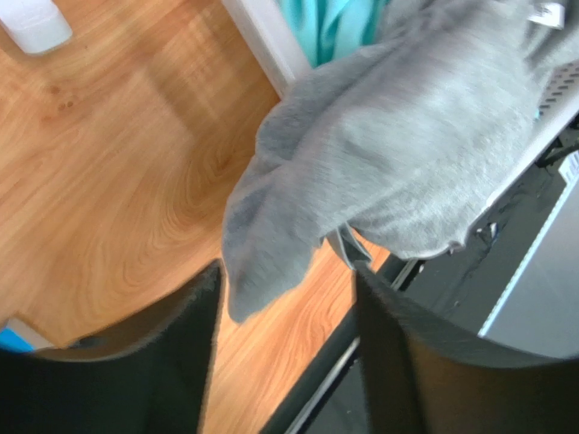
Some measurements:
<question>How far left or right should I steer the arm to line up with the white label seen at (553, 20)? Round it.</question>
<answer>right by 14cm</answer>
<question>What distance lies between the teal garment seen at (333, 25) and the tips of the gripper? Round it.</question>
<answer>14cm</answer>
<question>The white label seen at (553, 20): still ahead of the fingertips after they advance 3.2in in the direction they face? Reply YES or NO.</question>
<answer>YES</answer>
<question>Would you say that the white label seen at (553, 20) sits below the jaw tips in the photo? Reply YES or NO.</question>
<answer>NO</answer>
